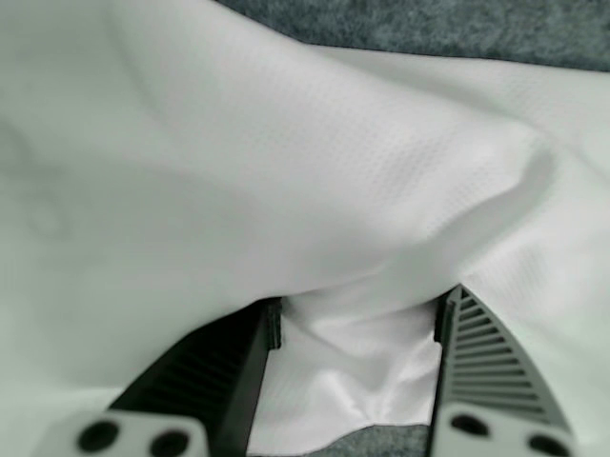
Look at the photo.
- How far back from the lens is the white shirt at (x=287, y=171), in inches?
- 5.0 in
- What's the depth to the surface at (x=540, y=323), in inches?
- 6.0 in
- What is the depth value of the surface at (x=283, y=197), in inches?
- 5.1 in
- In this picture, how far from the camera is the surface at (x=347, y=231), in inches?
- 5.3 in
